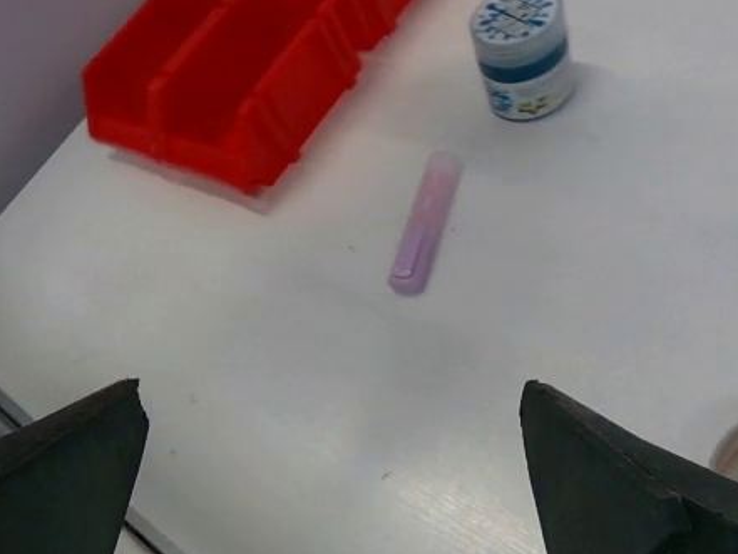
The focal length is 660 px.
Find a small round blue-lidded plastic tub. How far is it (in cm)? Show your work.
Pixel: (517, 27)
Edges: (479, 59), (568, 45)
Apparent size = √((568 − 479)² + (59 − 45)²) = 90 px
Physical size ≈ 6.0 cm
Distance = focal length × physical size / apparent size = 660 × 6.0 / 90 = 44.0 cm
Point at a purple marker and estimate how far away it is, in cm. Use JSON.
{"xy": [410, 273], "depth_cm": 44.0}
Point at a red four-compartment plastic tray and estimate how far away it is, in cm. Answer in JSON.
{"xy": [235, 59], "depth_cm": 59.6}
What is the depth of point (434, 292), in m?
0.440
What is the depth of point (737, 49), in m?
0.445
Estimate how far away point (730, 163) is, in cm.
40.4
